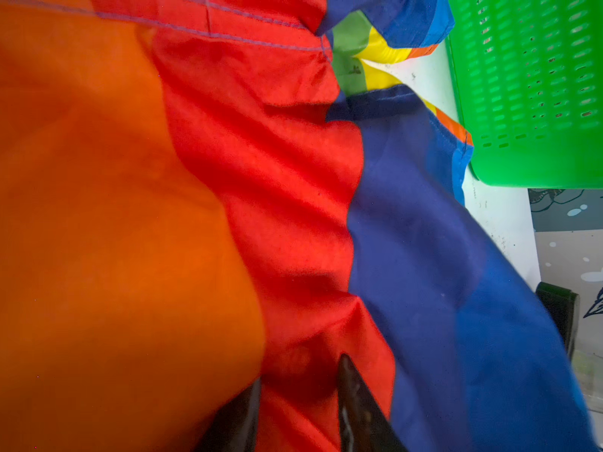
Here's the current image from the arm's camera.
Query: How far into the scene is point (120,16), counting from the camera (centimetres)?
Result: 6.4 centimetres
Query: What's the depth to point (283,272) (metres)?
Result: 0.091 metres
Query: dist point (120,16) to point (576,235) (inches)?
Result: 24.5 inches
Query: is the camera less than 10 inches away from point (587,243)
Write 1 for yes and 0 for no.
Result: 0
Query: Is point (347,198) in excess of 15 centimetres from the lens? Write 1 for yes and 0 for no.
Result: 0
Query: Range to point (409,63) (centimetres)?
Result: 20.0 centimetres
